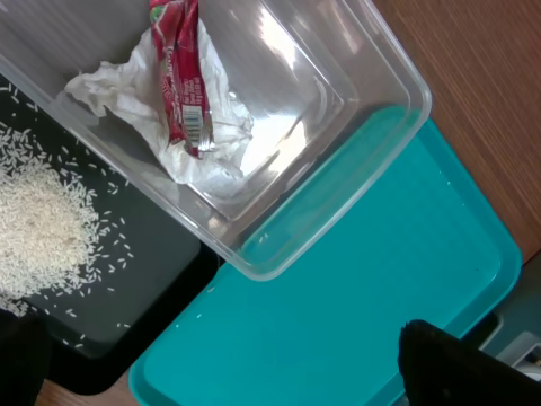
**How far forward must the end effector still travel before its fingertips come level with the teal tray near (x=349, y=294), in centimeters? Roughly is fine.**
Approx. 26 centimetres.

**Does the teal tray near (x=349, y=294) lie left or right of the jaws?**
Right.

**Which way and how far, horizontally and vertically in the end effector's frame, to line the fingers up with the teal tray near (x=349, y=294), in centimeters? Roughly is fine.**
14 centimetres to the right and 20 centimetres down.

